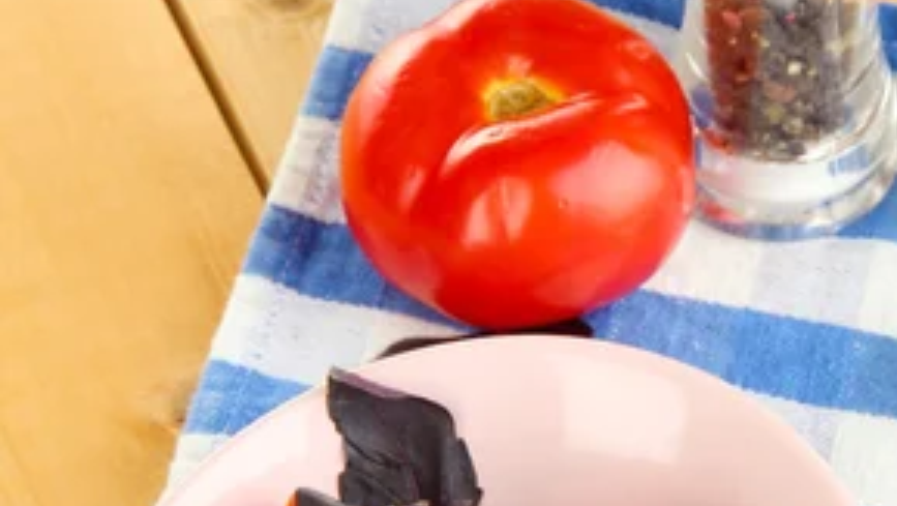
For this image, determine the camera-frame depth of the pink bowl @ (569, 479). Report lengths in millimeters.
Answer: The pink bowl @ (569, 479) sits about 712 mm away.
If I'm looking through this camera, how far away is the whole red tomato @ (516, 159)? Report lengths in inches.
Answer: The camera is 28.6 in from the whole red tomato @ (516, 159).
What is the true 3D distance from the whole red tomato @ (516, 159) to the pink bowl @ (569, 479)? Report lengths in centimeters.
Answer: Approximately 6.5 cm.
